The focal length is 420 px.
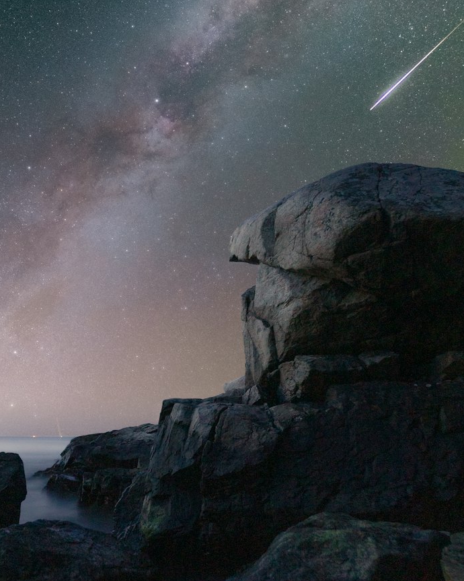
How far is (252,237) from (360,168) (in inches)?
161

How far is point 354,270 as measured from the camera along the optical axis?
11.6 metres

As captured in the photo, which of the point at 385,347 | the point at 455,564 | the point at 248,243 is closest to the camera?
the point at 455,564

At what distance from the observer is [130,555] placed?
813 centimetres

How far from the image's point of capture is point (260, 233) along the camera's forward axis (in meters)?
14.3

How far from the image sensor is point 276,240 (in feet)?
45.1

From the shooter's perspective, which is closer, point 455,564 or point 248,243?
point 455,564

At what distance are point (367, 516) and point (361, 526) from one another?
1670mm

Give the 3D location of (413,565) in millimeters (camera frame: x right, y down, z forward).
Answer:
(3109, 4747, 7403)

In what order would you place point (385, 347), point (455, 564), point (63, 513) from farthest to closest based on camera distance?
point (63, 513) > point (385, 347) > point (455, 564)

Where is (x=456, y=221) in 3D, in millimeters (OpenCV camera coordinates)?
(5482, -1694, 10822)

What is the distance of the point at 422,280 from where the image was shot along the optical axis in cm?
1153

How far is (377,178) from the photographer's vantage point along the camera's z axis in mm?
12186

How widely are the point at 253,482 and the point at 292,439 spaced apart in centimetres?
146

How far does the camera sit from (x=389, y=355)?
12.0 m

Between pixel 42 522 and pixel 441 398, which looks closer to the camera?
pixel 42 522

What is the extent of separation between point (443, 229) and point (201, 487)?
29.4ft

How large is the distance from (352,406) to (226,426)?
3.36 m

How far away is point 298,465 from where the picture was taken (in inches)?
419

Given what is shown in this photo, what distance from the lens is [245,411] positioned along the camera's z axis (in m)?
11.6

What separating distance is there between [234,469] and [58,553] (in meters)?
4.69

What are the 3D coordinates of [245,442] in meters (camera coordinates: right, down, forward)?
(0.32, 3.96, 10.96)
